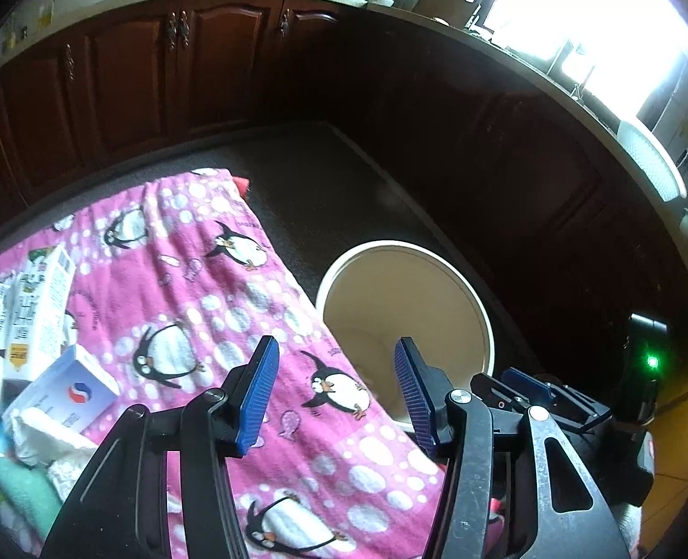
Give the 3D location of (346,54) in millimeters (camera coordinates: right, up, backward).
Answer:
(19, 1082, -1016)

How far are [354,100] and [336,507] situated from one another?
142.1cm

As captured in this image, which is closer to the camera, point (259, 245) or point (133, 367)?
point (133, 367)

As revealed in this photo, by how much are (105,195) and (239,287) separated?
1.128 metres

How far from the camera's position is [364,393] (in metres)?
0.198

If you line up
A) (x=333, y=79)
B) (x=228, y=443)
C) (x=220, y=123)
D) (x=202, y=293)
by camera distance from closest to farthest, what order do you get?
(x=228, y=443) → (x=202, y=293) → (x=220, y=123) → (x=333, y=79)

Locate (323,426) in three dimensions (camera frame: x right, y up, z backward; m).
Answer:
(-0.013, -0.097, -0.166)

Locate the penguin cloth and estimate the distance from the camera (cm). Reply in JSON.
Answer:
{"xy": [183, 299], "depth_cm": 18.9}

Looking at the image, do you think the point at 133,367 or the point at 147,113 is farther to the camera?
the point at 147,113

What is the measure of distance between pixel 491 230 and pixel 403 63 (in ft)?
2.460

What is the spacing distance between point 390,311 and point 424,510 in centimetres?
41.4

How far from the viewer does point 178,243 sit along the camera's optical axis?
210 millimetres

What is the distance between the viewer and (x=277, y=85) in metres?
0.997

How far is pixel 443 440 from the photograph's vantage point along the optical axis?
0.065 metres

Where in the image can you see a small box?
(65, 389)

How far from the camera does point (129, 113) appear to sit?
67.4 cm

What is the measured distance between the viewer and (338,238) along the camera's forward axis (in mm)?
1001

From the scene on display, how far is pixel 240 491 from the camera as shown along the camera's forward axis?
0.129 meters

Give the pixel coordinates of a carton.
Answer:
(38,308)

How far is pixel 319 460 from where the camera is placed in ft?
0.488
